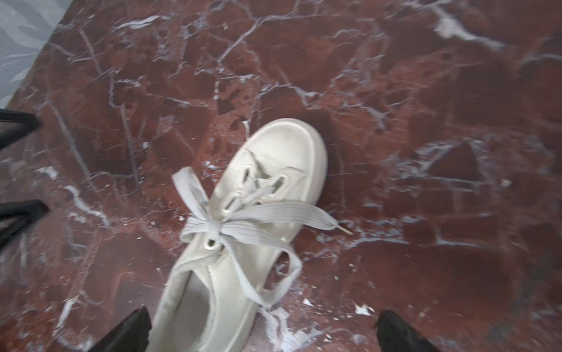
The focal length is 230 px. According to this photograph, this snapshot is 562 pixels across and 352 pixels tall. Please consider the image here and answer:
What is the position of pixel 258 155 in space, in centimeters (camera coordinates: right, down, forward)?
(-2.3, -1.8, 22.7)

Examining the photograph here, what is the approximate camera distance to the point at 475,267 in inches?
8.32

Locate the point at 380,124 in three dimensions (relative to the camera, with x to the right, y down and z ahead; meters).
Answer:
(0.106, -0.051, 0.263)

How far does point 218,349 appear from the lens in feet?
0.558

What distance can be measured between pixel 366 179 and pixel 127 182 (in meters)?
0.312

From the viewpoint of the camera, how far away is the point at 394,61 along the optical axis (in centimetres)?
28.0

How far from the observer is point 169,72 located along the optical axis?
348mm

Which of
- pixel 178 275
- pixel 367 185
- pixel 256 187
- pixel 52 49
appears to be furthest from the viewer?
pixel 52 49

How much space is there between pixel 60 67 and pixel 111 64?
0.133m

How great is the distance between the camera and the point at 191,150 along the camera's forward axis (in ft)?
0.991

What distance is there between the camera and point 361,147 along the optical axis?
0.260m

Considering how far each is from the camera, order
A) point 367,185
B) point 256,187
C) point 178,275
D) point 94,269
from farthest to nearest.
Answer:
point 94,269
point 367,185
point 256,187
point 178,275

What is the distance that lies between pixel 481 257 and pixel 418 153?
99mm

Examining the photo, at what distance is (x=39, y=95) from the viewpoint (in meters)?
0.405

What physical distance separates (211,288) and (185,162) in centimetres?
17.8

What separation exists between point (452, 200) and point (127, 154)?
1.311 ft

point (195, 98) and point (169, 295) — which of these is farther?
point (195, 98)

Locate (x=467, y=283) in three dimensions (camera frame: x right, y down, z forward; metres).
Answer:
(0.158, 0.086, 0.209)

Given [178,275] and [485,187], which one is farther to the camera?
[485,187]

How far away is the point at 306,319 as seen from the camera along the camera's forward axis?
0.221 meters

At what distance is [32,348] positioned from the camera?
266mm

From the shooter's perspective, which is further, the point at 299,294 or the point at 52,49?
the point at 52,49

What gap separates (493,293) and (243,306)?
208 millimetres
